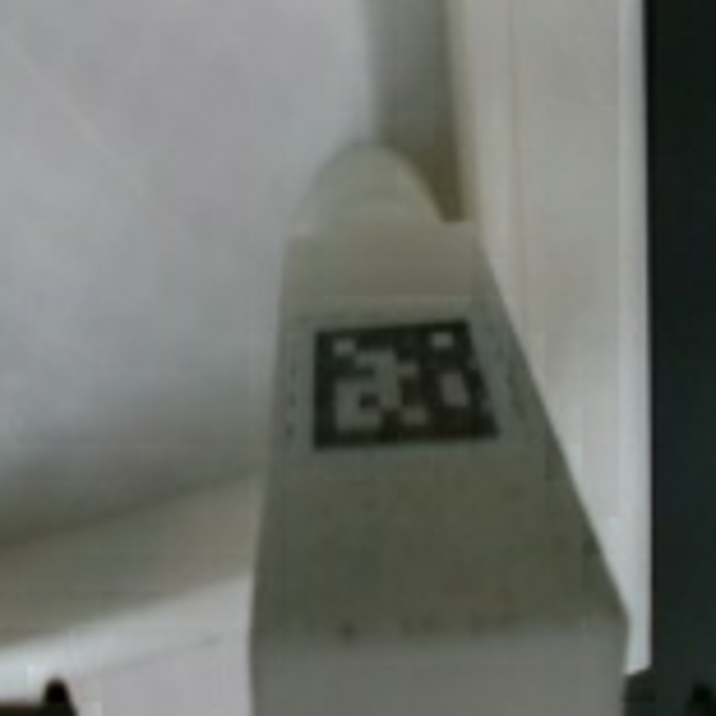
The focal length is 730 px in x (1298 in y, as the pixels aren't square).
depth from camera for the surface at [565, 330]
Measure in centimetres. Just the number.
12.7
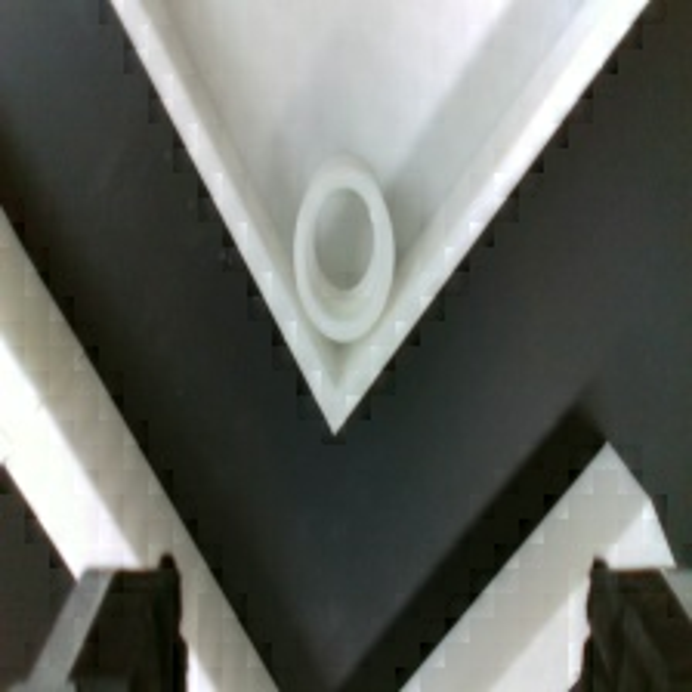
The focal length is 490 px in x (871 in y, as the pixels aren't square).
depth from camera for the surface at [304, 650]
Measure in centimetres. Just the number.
21.3
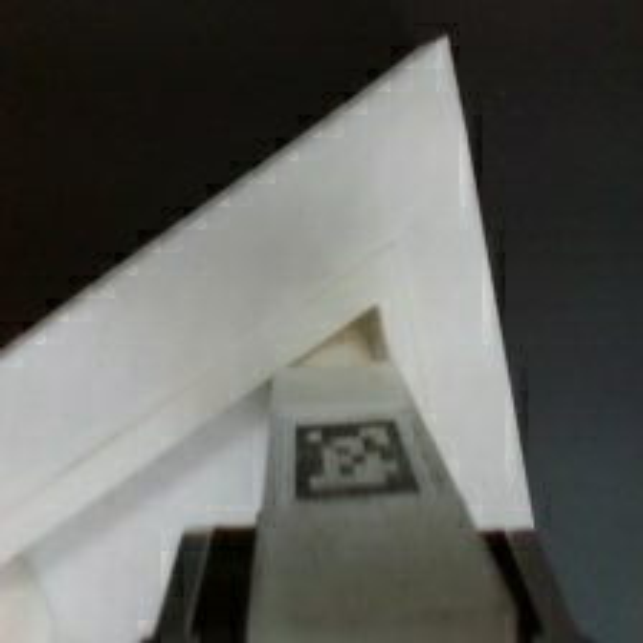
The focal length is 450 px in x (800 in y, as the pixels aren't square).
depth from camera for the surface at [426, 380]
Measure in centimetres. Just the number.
11.5
